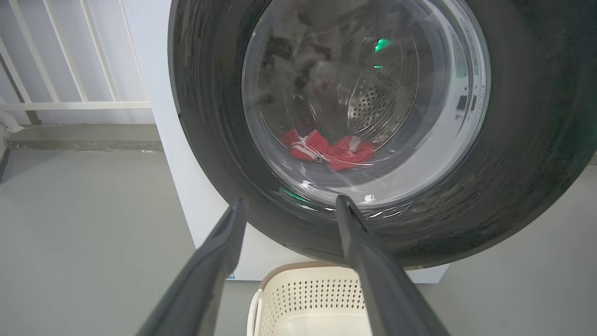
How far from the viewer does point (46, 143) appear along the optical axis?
1.085 metres

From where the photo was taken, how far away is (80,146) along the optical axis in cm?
109.7

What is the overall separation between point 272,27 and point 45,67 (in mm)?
1302

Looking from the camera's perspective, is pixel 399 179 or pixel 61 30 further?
pixel 61 30

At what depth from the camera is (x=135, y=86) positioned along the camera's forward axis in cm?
100.3

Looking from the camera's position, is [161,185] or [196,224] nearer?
[196,224]

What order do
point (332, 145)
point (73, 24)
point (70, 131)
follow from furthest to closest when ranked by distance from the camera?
point (70, 131) → point (73, 24) → point (332, 145)

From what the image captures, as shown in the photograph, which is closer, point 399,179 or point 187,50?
point 187,50

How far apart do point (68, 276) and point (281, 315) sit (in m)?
0.551

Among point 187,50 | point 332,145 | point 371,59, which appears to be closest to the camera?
point 187,50

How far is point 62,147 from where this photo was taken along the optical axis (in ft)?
3.630

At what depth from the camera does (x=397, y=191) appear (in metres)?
0.420

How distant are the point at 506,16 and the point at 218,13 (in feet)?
1.095

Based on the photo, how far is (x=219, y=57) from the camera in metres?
0.295

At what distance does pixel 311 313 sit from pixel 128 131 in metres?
1.221

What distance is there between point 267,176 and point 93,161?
110.9 cm

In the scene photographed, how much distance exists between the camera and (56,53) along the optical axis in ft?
3.026

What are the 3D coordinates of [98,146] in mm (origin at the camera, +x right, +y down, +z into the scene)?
(-984, -74, 1097)

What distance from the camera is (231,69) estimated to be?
1.015 feet

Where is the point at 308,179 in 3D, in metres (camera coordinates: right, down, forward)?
(0.020, 0.032, 0.416)

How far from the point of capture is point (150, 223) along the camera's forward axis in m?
0.714

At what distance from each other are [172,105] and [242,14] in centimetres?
16.4

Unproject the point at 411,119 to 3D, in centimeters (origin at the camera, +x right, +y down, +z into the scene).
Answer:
(19.0, -7.1, 37.8)
